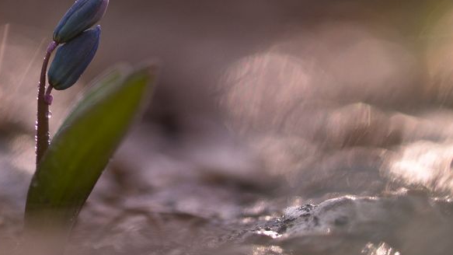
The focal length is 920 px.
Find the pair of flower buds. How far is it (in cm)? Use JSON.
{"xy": [77, 39], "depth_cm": 19.7}
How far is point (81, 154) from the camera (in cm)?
17.4
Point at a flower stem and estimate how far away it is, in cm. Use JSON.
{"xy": [43, 108], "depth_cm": 18.8}
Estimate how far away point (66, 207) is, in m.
0.173
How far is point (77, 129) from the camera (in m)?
0.172
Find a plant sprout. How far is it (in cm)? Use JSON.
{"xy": [84, 121], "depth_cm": 17.2}
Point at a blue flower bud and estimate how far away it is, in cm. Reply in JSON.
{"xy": [73, 58], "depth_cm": 19.5}
